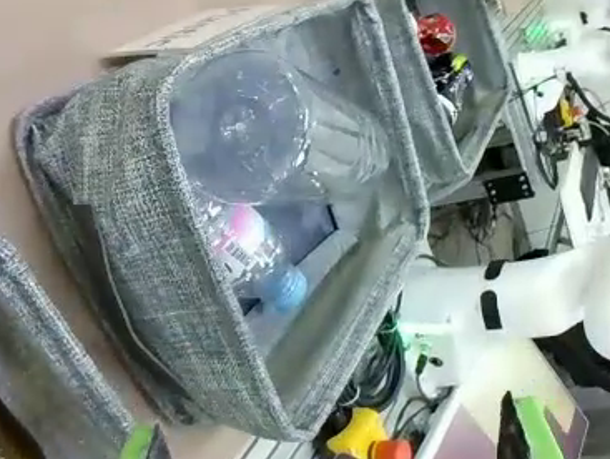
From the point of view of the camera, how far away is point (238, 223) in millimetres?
371

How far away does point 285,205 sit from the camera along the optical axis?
0.486 metres

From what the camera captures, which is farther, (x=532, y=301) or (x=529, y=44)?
(x=529, y=44)

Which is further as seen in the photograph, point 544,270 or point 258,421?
point 544,270

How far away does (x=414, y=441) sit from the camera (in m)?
0.882

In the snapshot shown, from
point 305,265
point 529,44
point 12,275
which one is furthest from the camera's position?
point 529,44

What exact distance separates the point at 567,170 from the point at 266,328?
1844 mm

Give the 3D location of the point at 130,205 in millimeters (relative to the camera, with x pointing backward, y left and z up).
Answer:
(-269, 80, 12)

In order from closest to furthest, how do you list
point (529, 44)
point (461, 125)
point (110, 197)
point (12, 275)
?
point (12, 275), point (110, 197), point (461, 125), point (529, 44)

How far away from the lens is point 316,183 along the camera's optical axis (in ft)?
1.653

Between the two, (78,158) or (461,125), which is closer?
(78,158)

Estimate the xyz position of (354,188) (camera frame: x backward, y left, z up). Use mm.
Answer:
(-538, -44, 37)

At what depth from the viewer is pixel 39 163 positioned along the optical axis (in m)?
0.305

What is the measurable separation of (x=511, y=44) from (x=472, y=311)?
1212 mm

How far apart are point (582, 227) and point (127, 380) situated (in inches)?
78.58

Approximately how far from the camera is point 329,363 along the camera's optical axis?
1.294 feet

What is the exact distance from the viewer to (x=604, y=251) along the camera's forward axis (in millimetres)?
745

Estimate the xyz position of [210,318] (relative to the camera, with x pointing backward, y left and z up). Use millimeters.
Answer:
(-289, 46, -43)

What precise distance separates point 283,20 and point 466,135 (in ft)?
1.401

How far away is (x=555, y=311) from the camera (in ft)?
2.497

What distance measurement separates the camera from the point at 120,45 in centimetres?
37.6

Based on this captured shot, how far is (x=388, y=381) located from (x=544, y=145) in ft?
4.361

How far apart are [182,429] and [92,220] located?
15.5 centimetres
